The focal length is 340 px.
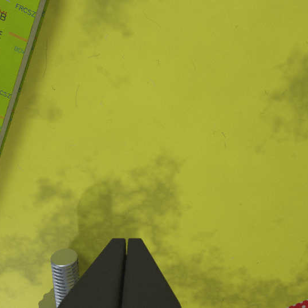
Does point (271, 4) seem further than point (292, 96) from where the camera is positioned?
No

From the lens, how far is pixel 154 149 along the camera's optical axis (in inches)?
9.55

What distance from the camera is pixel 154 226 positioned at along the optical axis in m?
0.269

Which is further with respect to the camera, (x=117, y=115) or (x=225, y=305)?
(x=225, y=305)

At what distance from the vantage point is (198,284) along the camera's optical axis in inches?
11.49

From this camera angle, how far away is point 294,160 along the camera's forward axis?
0.244m

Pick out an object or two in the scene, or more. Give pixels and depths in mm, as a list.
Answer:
- bolt (61, 277): 247 mm

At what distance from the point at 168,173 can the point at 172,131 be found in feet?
0.109

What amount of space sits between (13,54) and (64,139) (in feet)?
0.215

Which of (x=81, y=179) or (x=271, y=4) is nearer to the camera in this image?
(x=271, y=4)

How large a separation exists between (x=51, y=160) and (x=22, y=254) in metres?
0.091

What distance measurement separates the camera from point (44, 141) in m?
0.241

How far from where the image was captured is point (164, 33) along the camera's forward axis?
0.211m

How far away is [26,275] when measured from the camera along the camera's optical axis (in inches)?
11.45

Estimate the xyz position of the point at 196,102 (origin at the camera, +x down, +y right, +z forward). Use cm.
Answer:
(-3.4, 2.8, 22.8)

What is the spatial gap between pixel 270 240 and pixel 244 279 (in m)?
0.043

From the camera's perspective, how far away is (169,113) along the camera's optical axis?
23.2 cm

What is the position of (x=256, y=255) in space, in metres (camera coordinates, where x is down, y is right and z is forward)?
(0.082, 0.083, 0.279)
